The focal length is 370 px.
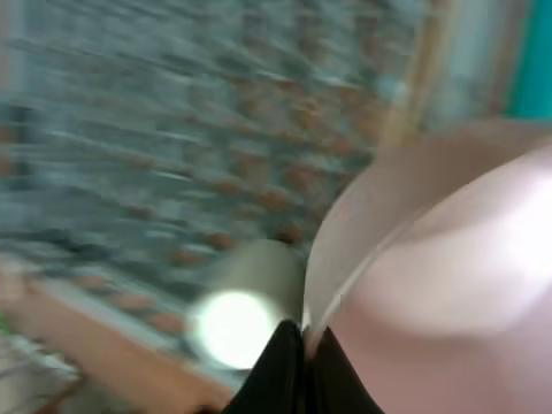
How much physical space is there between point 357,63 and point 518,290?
18.5 cm

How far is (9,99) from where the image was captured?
0.435 m

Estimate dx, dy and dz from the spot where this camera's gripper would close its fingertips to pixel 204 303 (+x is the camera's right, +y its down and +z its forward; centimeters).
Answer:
(-5.1, 2.7, 14.5)

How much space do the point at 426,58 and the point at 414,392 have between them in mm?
204

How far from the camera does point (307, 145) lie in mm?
292

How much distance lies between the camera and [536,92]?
0.215 m

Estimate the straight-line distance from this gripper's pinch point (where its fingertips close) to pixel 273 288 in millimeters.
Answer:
160

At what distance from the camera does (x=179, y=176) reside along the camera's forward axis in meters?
0.353

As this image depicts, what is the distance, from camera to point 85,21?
38.0 cm

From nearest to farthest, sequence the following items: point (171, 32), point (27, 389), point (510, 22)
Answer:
point (510, 22) → point (171, 32) → point (27, 389)

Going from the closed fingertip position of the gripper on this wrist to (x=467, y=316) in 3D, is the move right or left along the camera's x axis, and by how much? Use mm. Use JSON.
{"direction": "right", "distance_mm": 72}

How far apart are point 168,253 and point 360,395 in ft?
1.115

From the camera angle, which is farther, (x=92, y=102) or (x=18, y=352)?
(x=18, y=352)

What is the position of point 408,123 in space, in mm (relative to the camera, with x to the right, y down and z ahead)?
(92, -58, 252)

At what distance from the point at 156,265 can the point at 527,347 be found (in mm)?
332

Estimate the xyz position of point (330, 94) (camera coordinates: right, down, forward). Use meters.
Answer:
(0.041, -0.083, 0.276)

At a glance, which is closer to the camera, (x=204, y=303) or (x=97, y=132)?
(x=204, y=303)

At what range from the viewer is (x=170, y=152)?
35.4 cm

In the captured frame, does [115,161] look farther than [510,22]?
Yes

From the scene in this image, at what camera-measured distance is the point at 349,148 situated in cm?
27.7

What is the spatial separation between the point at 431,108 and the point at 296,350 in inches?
8.46

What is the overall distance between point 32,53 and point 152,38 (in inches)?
6.61

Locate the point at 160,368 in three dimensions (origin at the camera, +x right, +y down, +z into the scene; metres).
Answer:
(-0.134, 0.189, 0.446)

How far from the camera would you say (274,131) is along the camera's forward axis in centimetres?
30.2

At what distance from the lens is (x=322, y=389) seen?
0.062 m

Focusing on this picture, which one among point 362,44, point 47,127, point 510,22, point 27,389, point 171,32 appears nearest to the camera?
point 510,22

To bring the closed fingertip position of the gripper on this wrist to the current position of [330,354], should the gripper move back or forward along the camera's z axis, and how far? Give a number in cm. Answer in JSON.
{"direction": "back", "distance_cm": 2.1}
